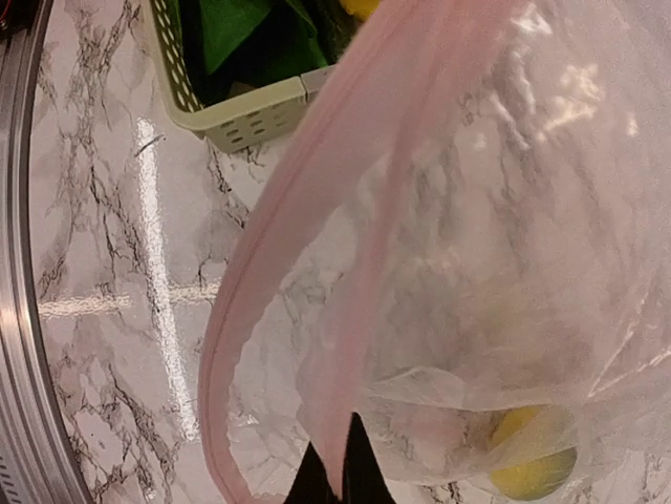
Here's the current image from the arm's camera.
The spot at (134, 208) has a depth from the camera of 23 centimeters.
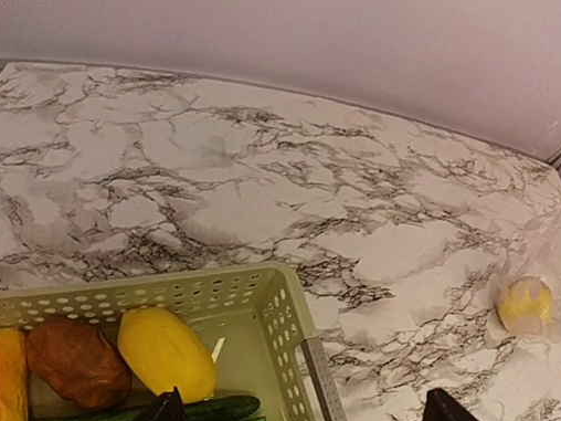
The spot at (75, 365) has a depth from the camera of 23 centimeters.
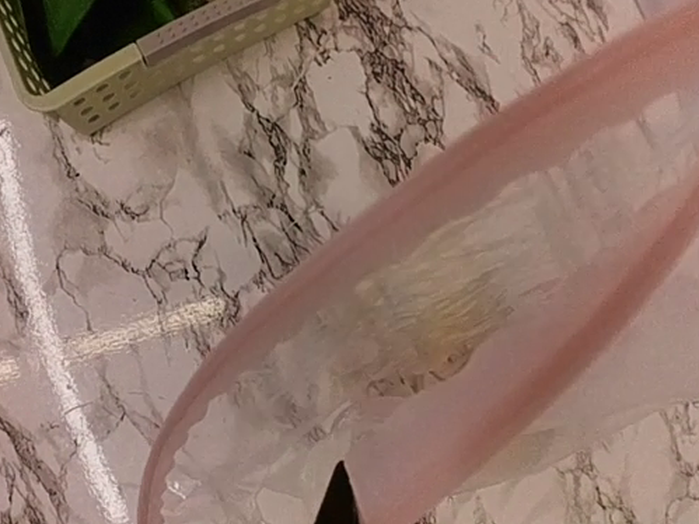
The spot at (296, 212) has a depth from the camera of 30 centimeters.
